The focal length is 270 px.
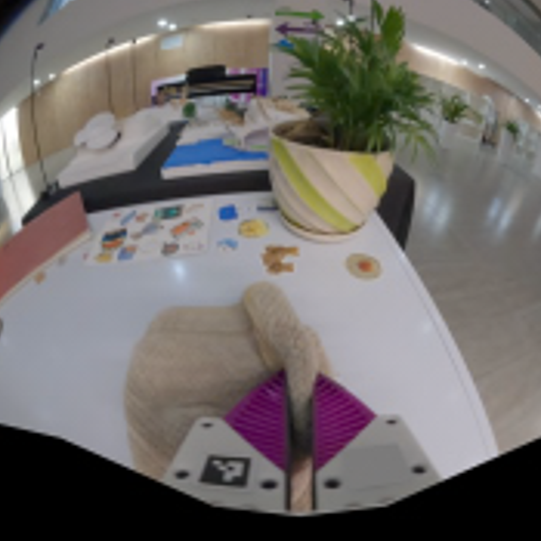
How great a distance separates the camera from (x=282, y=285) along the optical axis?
33.2 cm

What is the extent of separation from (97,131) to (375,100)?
903 mm

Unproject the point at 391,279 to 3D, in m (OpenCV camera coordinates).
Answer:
(0.161, 0.012, 0.338)

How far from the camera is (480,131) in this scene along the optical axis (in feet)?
14.165

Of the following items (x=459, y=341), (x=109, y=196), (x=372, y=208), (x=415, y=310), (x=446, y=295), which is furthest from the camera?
(x=446, y=295)

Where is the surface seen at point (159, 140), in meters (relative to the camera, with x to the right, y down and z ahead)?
(-0.443, -0.496, 0.896)

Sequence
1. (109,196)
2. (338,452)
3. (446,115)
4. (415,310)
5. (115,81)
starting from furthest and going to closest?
1. (115,81)
2. (446,115)
3. (109,196)
4. (415,310)
5. (338,452)

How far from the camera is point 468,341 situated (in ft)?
3.713

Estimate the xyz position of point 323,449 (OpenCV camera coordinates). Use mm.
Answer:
(17, 66, 82)

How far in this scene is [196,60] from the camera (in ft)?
12.472

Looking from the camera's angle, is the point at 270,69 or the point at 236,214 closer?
the point at 236,214

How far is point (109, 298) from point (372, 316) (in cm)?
33.7

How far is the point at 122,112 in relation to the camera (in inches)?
163.64

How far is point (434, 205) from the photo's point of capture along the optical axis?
84.98 inches

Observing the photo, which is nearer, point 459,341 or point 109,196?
point 109,196

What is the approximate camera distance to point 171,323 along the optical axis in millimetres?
264

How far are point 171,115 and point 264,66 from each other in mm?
4311

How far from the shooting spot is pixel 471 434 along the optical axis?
0.175 metres

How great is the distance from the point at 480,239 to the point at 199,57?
17.555 feet

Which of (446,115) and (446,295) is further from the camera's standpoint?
(446,115)

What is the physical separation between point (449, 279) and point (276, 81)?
286.1 cm

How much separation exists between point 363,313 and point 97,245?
0.433 meters

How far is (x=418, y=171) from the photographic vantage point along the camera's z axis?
9.015 ft
